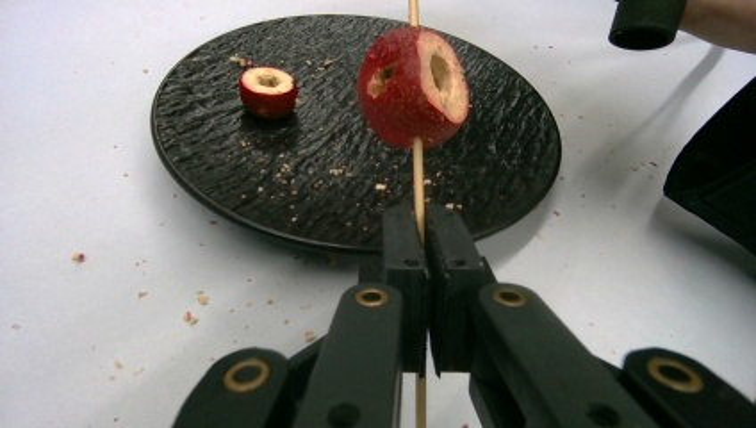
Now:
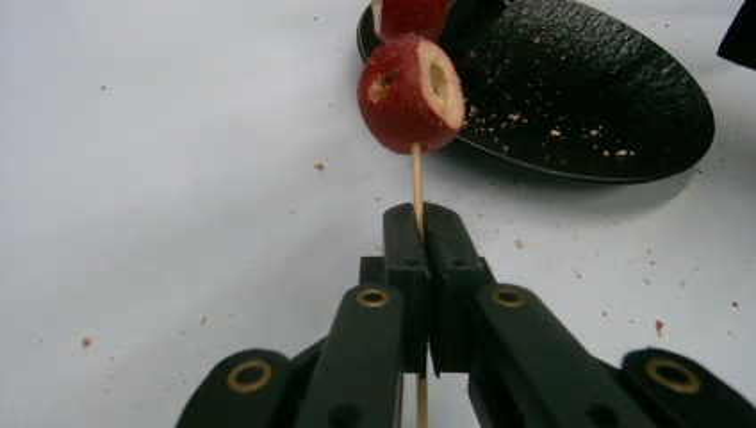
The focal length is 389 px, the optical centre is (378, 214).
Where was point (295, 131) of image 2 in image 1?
[66, 213]
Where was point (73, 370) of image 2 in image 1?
out of view
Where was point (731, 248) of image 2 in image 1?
[576, 309]
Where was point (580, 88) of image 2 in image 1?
hidden
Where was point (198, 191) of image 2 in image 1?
out of view
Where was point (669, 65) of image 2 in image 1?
[527, 94]
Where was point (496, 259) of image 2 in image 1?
hidden
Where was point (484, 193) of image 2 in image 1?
[283, 271]
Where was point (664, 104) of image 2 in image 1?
[515, 140]
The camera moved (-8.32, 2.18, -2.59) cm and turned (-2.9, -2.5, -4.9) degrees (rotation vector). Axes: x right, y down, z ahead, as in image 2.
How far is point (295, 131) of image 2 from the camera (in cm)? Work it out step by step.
Same point in image 1: (66, 213)
Lens distortion: small
With the camera's turn undone = (66, 213) rotated by (2.9, 2.5, 4.9) degrees = (94, 169)
Parallax in x = 94 - 295 = -201 px
Pixels from centre = 94 - 378 = -284 px
Depth = (focal length × move right - pixels from centre × move ahead) / parallax = (389 × (-8.32) - (-284) × (-2.59)) / (-201) = (-3236.48 - 735.56) / (-201) = -3972.04 / (-201) = 19.8 cm
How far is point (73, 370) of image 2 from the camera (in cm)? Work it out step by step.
Same point in image 1: out of view, so can't triangulate
Depth ≈ 11.7 cm
